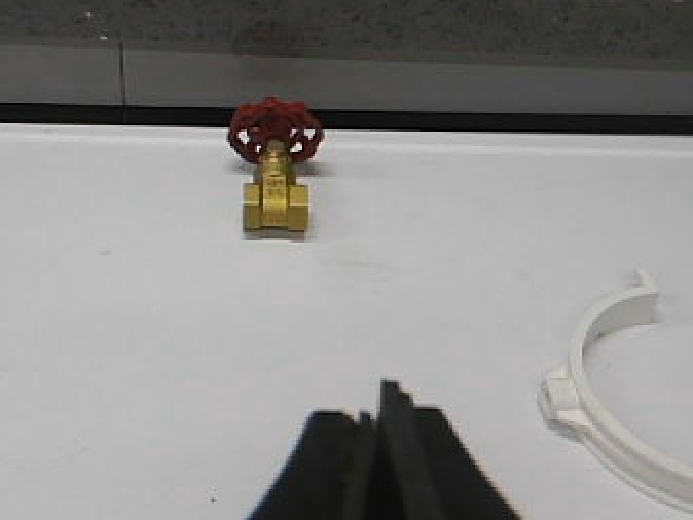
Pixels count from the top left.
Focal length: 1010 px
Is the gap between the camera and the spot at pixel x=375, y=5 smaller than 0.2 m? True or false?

false

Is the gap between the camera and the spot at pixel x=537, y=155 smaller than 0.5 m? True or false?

false

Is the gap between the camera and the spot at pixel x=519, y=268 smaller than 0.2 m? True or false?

false

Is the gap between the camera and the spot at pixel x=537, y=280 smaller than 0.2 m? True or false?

false

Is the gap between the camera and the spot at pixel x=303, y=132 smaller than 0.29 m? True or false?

false

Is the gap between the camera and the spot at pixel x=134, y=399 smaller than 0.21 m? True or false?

false

